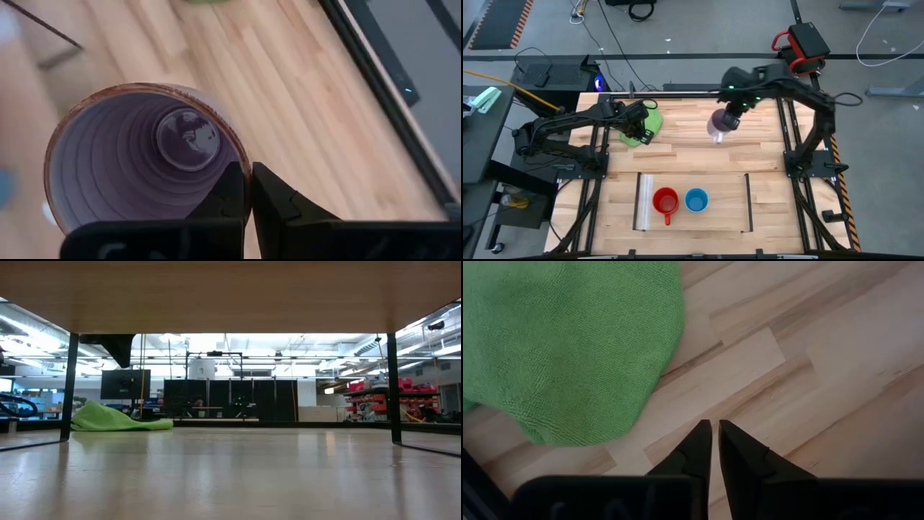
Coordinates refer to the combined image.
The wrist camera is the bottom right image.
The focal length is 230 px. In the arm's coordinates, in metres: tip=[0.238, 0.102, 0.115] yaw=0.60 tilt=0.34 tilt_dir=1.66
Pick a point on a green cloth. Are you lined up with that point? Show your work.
Green cloth: pixel (571, 340)
Where the gripper would land: (683, 404)
Error right in the image ≈ -0.101 m
Error up in the image ≈ 0.060 m
Image right, in the arm's axes = (cos(yaw), sin(yaw)) = (cos(0.60), sin(0.60)) = (0.825, 0.565)
Image up, in the arm's axes = (-sin(yaw), cos(yaw)) = (-0.565, 0.825)
Move = error right × image right + error up × image up = -0.101 × (0.825, 0.565) + 0.060 × (-0.565, 0.825) = (-0.117, -0.008) m
New position = tip + move = (0.238, 0.102) + (-0.117, -0.008) = (0.121, 0.094) m
Length of the move = √((-0.117)² + (-0.008)²) = 0.117 m
Lined up (within 0.02 m)? 0.117 ≥ 0.02, so no
